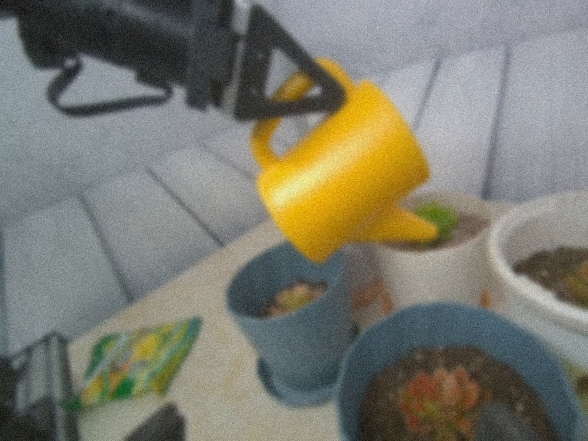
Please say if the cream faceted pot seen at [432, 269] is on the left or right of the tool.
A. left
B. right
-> B
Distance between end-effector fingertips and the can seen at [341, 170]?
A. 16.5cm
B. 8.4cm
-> A
